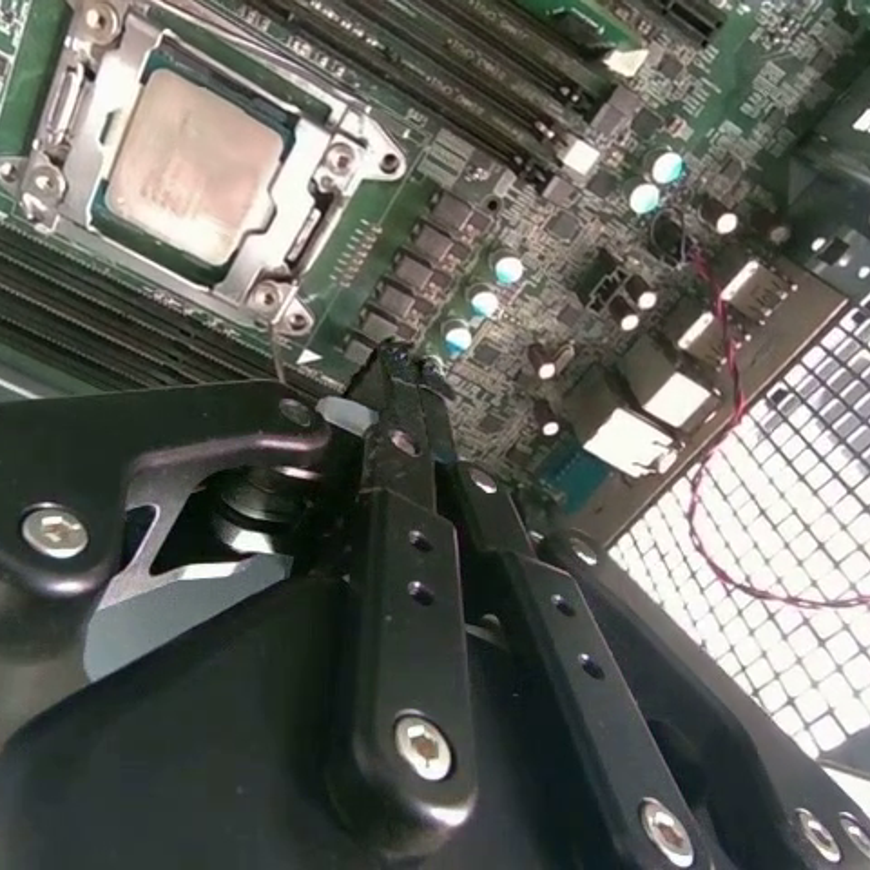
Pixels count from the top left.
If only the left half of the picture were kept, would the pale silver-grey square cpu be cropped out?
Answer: no
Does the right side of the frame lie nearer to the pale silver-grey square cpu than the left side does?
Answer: no
